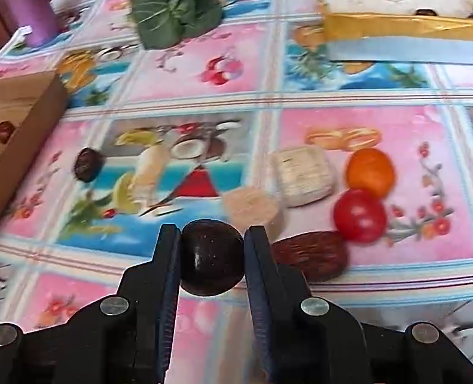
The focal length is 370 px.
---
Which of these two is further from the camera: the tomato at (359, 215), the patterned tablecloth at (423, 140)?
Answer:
the patterned tablecloth
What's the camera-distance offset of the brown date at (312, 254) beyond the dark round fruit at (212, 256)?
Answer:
2.4 inches
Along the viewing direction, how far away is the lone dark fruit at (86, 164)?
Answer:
10.2 inches
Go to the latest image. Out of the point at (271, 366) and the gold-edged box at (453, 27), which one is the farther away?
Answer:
the gold-edged box at (453, 27)
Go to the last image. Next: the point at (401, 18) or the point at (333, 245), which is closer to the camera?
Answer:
the point at (333, 245)
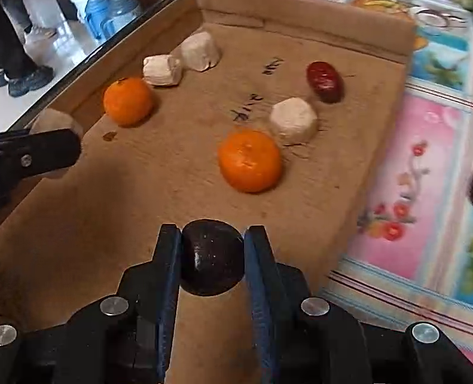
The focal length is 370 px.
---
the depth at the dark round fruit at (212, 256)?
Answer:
4.6 inches
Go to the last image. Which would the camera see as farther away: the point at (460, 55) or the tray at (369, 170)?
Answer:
the point at (460, 55)
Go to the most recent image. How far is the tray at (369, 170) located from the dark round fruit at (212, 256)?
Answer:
4.5 inches
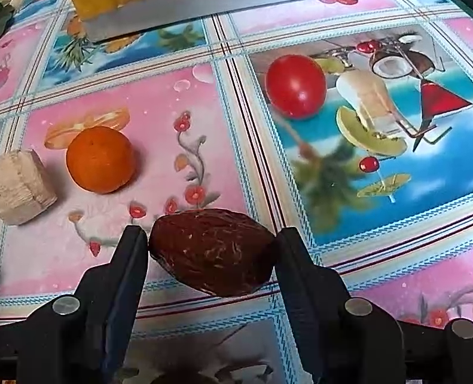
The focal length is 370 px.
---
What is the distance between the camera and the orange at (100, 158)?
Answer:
5.9 inches
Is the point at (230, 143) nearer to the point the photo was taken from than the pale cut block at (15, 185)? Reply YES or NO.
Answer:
NO
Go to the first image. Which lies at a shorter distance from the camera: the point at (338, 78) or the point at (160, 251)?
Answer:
the point at (160, 251)
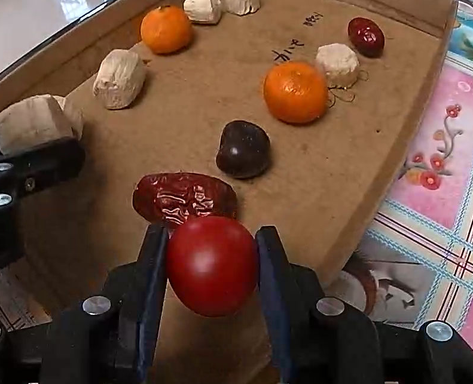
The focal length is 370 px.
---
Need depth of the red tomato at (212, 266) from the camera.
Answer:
4.2 inches
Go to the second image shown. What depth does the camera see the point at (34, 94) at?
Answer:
66.2 inches
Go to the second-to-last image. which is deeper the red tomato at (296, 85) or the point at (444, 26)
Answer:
the point at (444, 26)
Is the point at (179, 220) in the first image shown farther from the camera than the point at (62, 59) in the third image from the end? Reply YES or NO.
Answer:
NO
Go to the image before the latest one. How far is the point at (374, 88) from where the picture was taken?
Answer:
7.2 inches
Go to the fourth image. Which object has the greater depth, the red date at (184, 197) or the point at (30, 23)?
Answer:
the point at (30, 23)
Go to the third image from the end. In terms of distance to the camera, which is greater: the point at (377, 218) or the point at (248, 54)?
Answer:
the point at (248, 54)
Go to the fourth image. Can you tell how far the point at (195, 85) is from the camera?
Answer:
8.5 inches
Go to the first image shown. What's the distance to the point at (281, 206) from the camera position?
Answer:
8.8 inches
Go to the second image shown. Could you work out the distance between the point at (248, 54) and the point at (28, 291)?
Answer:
9.2 inches
